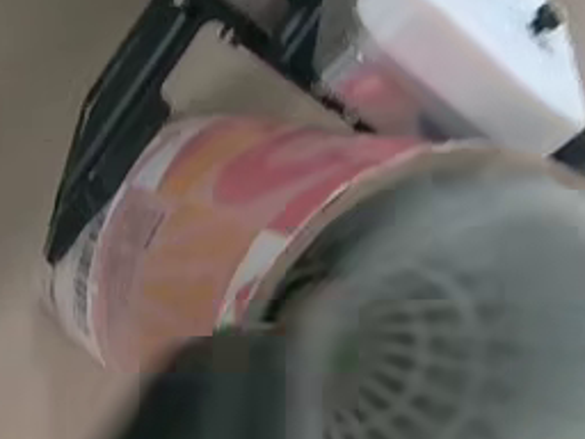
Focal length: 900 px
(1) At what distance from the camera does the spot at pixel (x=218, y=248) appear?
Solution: Estimated at 14.0 cm.
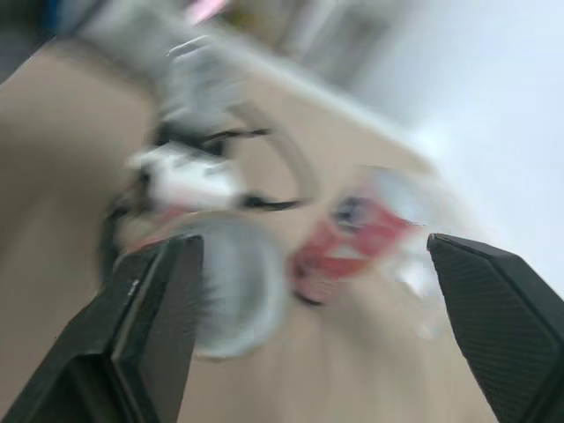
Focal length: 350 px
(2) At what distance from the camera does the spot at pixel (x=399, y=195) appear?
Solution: Estimated at 29.3 cm.
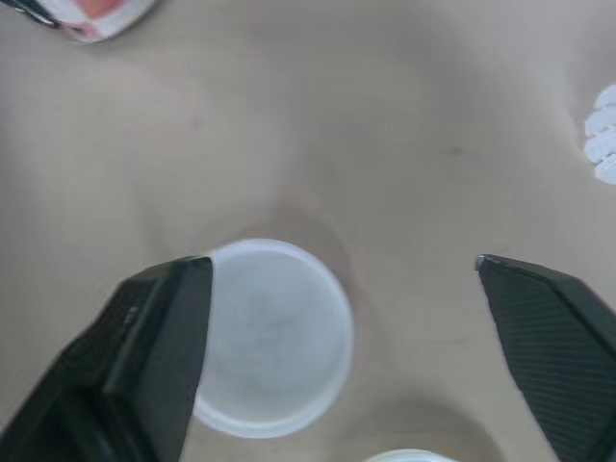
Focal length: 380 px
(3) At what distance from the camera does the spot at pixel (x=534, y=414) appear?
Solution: Estimated at 7.7 cm.
